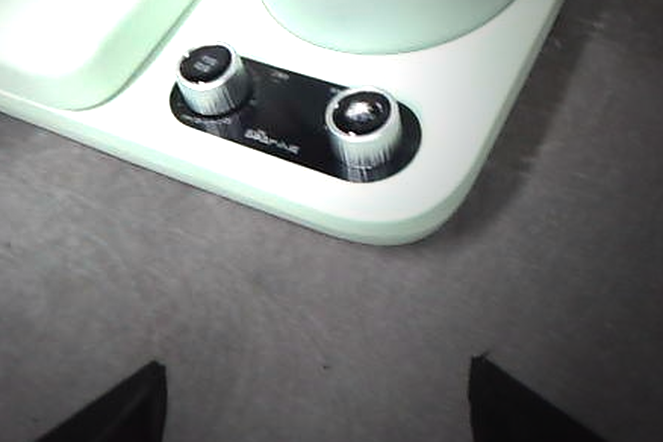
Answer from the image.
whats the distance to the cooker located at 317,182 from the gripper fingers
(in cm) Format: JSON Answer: {"estimate_cm": 19.2}
